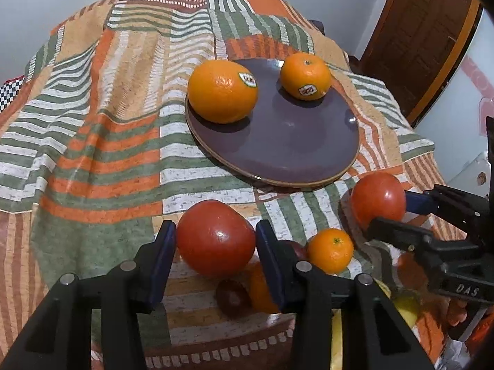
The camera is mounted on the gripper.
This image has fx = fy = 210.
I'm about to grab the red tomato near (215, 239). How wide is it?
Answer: 4.5 cm.
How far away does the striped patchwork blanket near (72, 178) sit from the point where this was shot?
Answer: 15.9 cm.
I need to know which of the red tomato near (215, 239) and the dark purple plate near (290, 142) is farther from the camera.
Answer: The dark purple plate.
